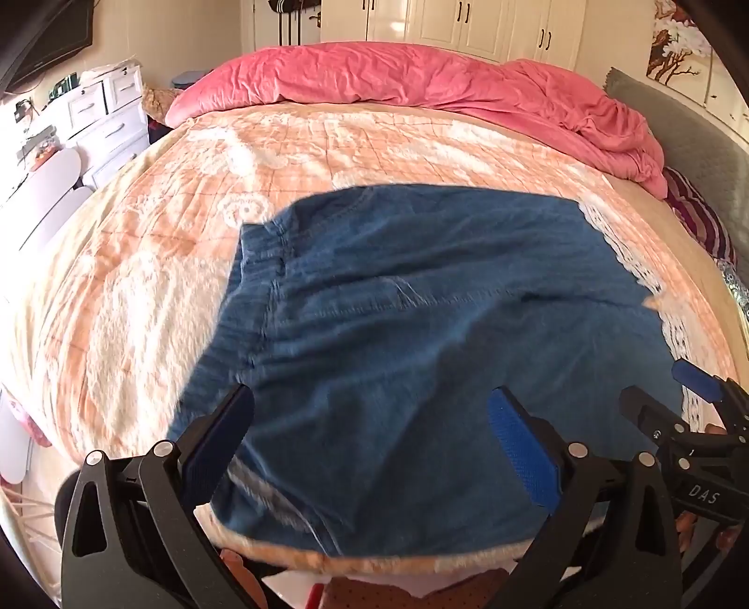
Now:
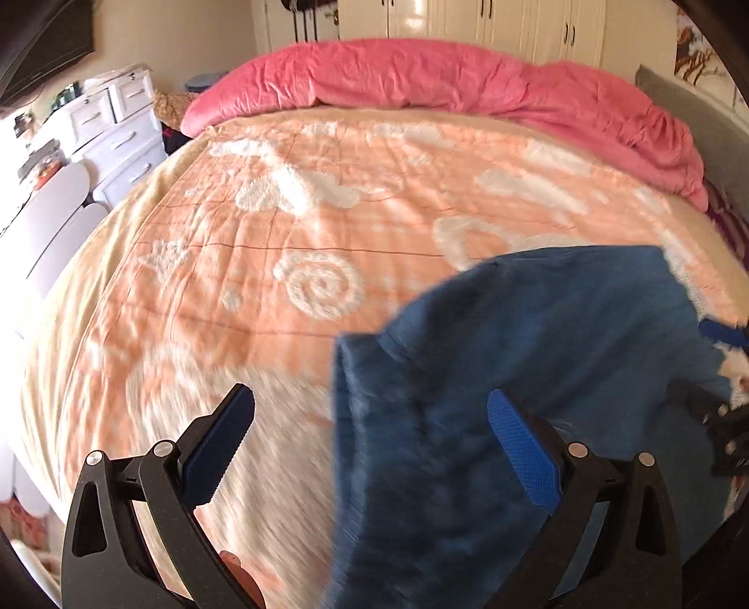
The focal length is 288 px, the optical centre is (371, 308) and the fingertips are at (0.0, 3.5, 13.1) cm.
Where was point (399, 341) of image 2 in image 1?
[276, 223]
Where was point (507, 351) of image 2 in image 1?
[356, 235]
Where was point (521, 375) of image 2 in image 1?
[363, 248]
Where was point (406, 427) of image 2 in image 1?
[270, 270]
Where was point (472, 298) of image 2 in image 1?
[337, 206]
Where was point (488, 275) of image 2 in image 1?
[355, 193]
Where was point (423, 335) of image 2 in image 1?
[292, 220]
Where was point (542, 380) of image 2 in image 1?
[383, 252]
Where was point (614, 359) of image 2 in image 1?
[472, 253]
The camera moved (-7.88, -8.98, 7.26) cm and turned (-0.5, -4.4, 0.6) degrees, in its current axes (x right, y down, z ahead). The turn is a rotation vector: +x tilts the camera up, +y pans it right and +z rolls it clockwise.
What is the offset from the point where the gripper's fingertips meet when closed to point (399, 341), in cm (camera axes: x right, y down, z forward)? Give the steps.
Same point in image 1: (276, 223)
Lens distortion: small
Without the rotation = (276, 223) rotated by (0.5, 4.4, -0.6) degrees = (299, 223)
Shift in y = 223 - 341 = -118 px
Pixels from centre = 223 - 308 = -85 px
Depth = (focal length * move down - pixels from centre * move ahead) / shift = (288 * (-8.98) - (-85) * 7.26) / (-118) = (-2586.24 - (-617.1)) / (-118) = -1969.14 / (-118) = 16.7 cm
Right of the camera = (x - centre x) * depth / focal length = (399 - 371) * 16.7 / 288 = 1.6 cm
Down from the camera = (y - centre y) * depth / focal length = (341 - 308) * 16.7 / 288 = 1.9 cm
From the fingertips = (right, down, depth) - fingertips = (1.6, 1.9, 16.7) - (0.0, 3.5, 13.1) = (1.6, -1.6, 3.6) cm
Between the fingers? no
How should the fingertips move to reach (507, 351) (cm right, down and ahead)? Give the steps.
Same point in image 1: (356, 235)
Lens distortion: too large to triangulate
Depth by eye ≈ 16.0 cm
Right of the camera ≈ 8.3 cm
Down from the camera ≈ 2.6 cm
From the fingertips = (right, down, depth) - fingertips = (8.3, 2.6, 16.0) - (0.0, 3.5, 13.1) = (8.3, -0.9, 2.9) cm
Between the fingers? no
